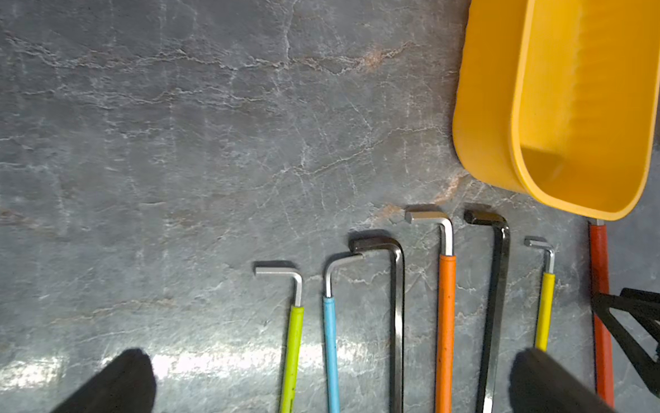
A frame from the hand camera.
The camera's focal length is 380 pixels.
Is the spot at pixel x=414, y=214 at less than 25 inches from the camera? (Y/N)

Y

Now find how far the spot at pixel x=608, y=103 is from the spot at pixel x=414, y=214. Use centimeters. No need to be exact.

about 20 centimeters

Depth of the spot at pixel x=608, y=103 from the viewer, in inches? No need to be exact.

about 12 inches

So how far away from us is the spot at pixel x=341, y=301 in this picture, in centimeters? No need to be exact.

about 26 centimeters

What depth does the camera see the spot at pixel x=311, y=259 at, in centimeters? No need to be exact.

about 24 centimeters

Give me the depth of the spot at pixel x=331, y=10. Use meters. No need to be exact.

about 0.23 meters

